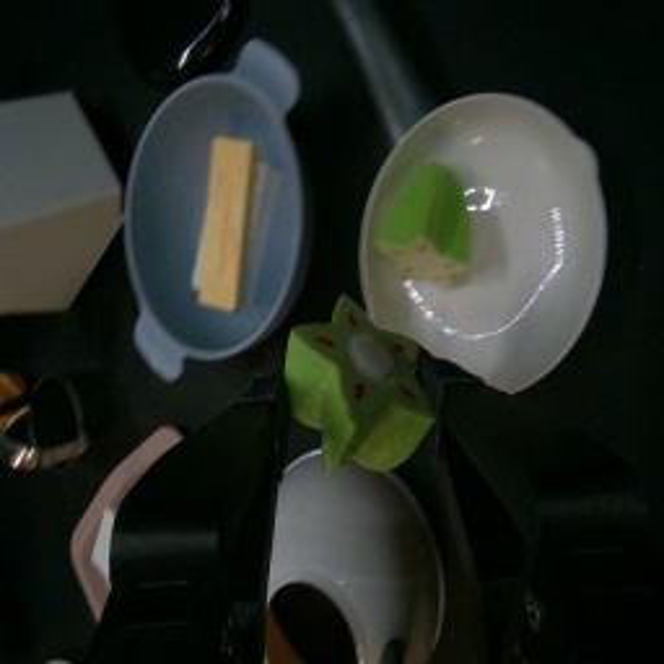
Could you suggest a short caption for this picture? Gripper holding a green star-shaped piece
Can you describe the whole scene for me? A dark gripper holds a green, star-shaped piece with red marks above a dark surface. Behind it are a blue dish with a yellow stick-like piece inside and a white dish with another green piece. A pale box-like object, a pinkish object and a white rounded container are also partly in view.
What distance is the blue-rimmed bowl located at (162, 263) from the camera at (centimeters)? 27.6
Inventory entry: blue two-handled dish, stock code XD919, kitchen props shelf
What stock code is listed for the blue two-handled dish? XD919
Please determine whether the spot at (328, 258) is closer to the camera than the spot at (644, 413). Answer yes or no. no
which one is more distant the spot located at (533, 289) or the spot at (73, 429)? spot at (73, 429)
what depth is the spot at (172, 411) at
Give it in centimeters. 32.2
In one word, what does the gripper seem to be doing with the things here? Sorting
